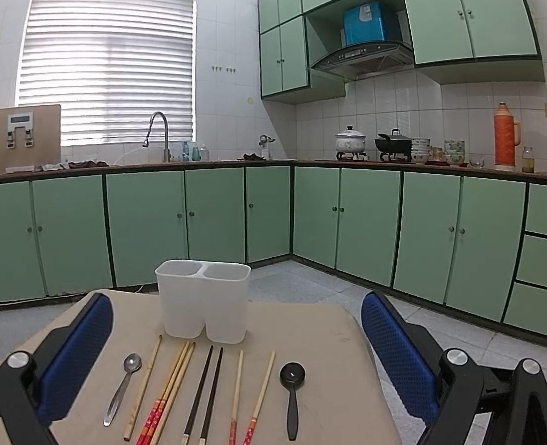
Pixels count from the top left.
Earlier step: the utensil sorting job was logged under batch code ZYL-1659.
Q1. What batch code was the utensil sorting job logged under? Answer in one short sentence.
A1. The job was logged under batch code ZYL-1659.

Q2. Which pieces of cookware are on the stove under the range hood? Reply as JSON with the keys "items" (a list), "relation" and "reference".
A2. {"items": ["white pot", "black pan"], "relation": "on", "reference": "stove"}

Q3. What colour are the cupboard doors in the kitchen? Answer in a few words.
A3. Light green

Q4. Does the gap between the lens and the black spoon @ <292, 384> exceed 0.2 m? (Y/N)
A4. Y.

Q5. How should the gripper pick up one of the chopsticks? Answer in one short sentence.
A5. Close the jaws gently across its thin shaft near the middle, without touching the chopsticks beside it.

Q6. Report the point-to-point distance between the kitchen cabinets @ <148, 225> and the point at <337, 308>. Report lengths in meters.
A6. 1.40 m.

